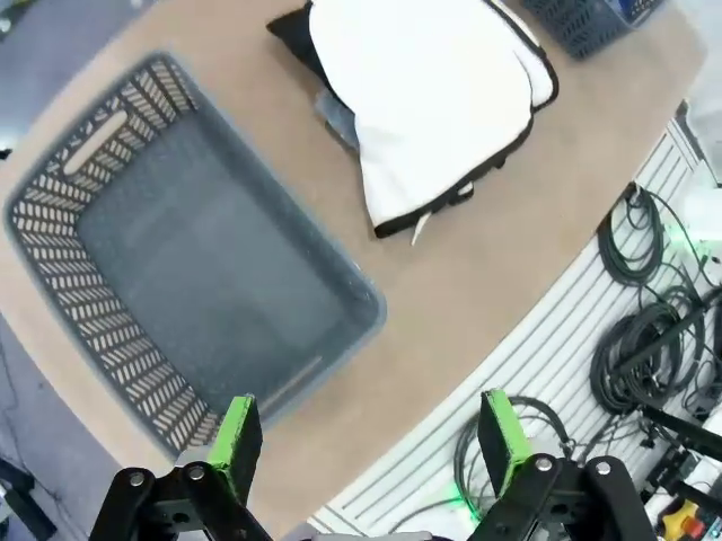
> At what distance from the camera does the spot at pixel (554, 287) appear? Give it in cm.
60.2 cm.
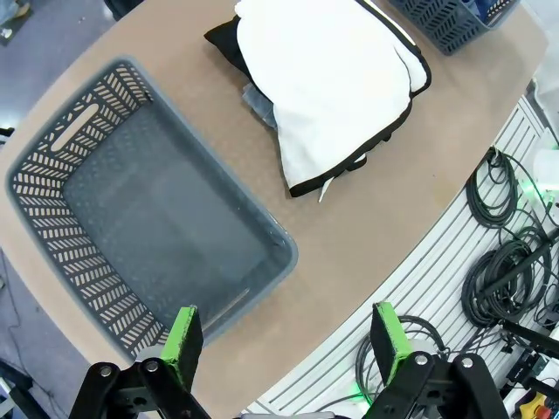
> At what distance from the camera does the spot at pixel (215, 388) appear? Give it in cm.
41.5 cm.
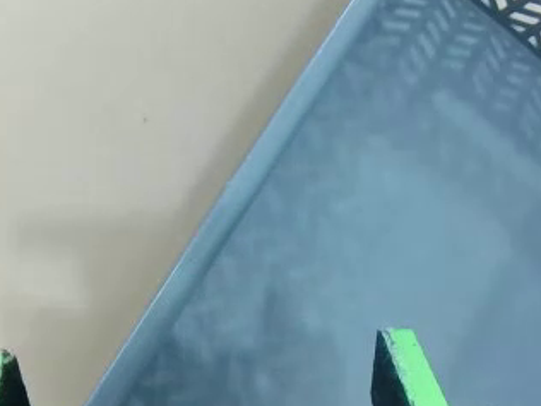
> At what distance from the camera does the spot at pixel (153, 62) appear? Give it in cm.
25.8 cm.
